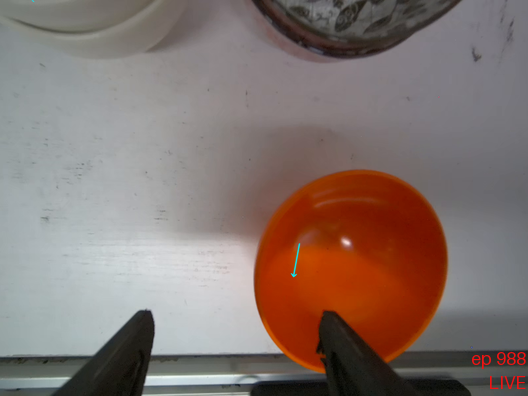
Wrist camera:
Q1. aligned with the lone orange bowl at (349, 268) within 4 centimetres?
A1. No.

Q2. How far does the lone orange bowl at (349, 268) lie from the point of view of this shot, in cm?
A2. 16.5

